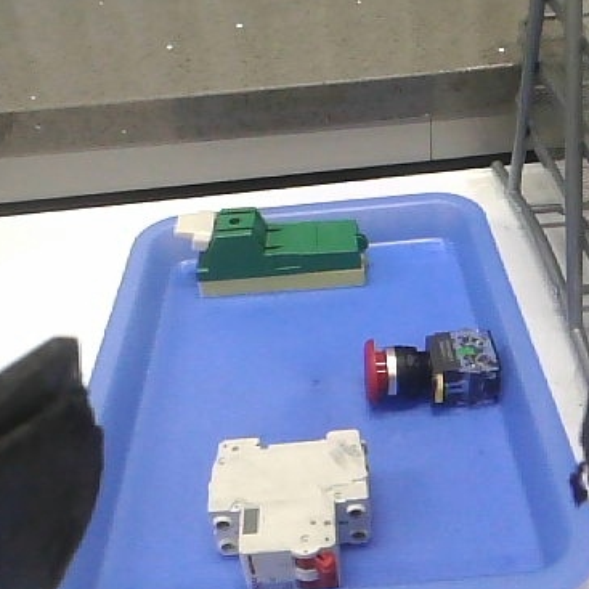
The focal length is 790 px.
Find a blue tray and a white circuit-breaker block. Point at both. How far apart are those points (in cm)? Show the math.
Blue tray: pixel (479, 525), depth ≈ 39.4 cm
White circuit-breaker block: pixel (289, 503), depth ≈ 36.9 cm
Gap in the image plane ≈ 9.5 cm
Depth gap = 39.4 - 36.9 = 2.5 cm
Total distance = sqrt(gap in the image plane^2 + depth gap^2) = sqrt(9.5^2 + 2.5^2) = 9.8 cm
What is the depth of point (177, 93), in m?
0.635
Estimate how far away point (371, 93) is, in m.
0.640
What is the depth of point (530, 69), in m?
0.540
